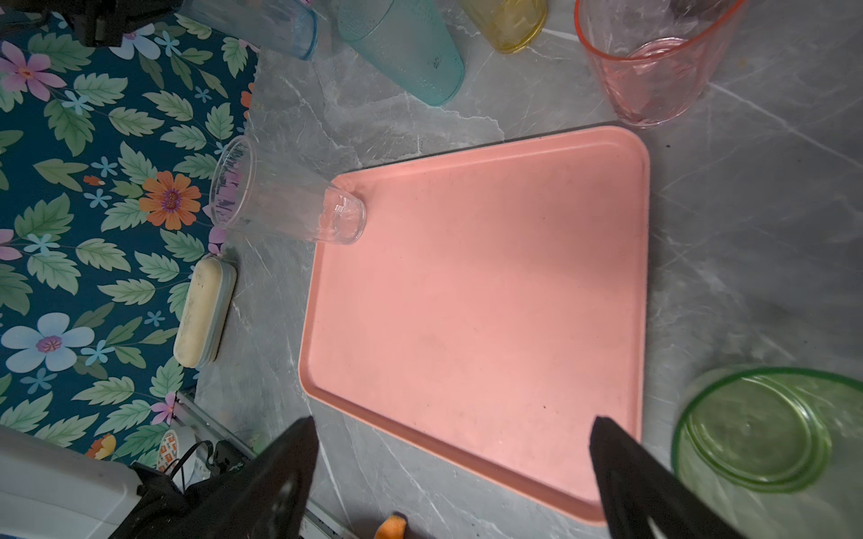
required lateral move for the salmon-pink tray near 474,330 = right
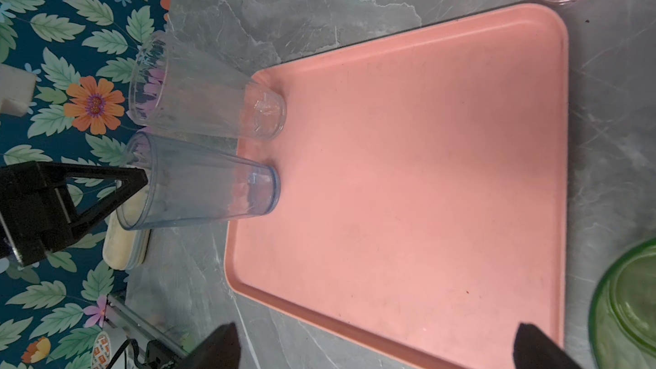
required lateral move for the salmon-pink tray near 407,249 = right
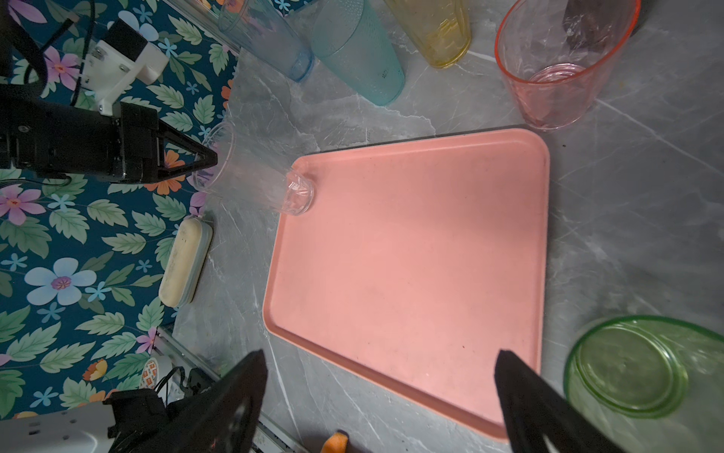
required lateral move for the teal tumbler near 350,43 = left
